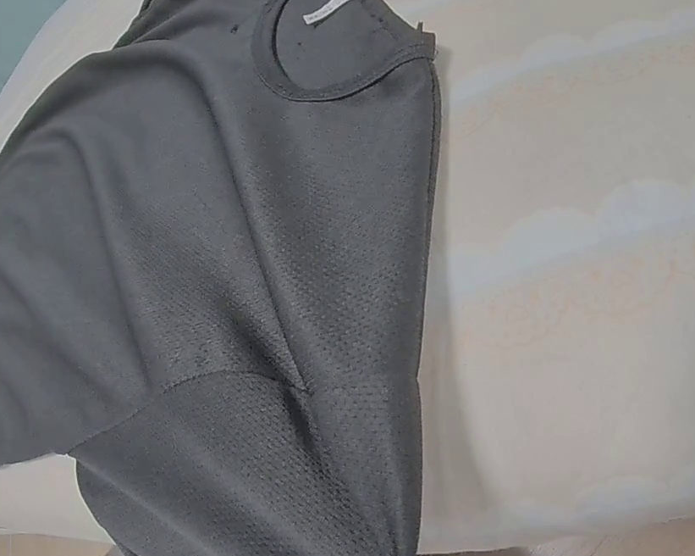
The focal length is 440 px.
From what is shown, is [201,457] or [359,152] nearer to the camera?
[201,457]

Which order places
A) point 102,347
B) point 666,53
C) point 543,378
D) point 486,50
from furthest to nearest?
point 102,347 > point 486,50 > point 666,53 > point 543,378

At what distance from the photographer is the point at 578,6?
154 millimetres

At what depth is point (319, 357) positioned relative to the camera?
0.132 metres

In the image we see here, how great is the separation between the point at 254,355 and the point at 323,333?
1.22 inches

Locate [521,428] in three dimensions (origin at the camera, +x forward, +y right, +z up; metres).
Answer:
(0.103, 0.045, -0.038)

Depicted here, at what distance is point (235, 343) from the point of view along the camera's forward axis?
0.154 meters

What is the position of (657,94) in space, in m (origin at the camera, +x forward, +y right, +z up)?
(0.120, 0.098, 0.064)

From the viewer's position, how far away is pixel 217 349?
156mm

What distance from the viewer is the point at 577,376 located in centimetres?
10.0

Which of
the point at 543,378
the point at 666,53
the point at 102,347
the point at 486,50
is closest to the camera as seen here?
the point at 543,378

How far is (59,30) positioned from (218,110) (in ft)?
3.259

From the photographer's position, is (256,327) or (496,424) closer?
(496,424)

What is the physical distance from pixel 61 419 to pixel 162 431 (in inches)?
3.16

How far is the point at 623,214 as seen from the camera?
10.9cm

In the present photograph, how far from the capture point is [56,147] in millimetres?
289

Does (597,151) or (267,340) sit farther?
(267,340)

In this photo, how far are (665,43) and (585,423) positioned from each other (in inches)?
5.42

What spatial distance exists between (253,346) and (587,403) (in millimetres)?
108

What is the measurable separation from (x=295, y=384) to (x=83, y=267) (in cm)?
15.5

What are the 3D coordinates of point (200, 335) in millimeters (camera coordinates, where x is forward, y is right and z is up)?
(162, -56, -20)

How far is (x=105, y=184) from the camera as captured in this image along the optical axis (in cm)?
23.6

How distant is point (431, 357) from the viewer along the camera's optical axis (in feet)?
0.391
